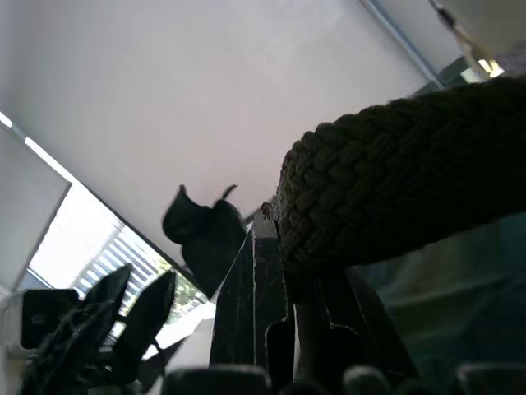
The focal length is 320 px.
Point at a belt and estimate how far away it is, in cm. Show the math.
Pixel: (394, 193)
Edges: (389, 103), (421, 246)
Size in pixels = sqrt((421 - 389)^2 + (246 - 103)^2) = 147 px
Real size: about 3.1 cm
Distance from the camera = focal length * real size / size in pixels = 320 * 3.1 / 147 = 6.7 cm
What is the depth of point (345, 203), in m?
0.06
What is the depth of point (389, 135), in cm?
6.4
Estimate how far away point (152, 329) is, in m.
0.22
